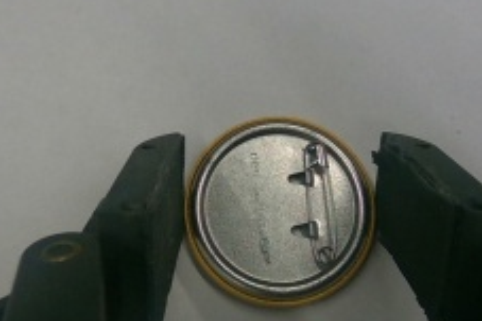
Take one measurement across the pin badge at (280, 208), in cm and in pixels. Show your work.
Physical size: about 4.5 cm
Edges: (280, 117), (280, 307)
Size in pixels = 307 - 117 = 190 px
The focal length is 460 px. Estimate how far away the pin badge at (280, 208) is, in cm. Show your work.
Distance = focal length * physical size / size in pixels = 460 * 4.5 / 190 = 10.9 cm
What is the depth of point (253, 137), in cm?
11.7
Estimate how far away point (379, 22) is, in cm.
12.9
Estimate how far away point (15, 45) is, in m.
0.129
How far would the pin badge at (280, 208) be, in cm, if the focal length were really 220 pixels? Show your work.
Distance = focal length * physical size / size in pixels = 220 * 4.5 / 190 = 5.2 cm
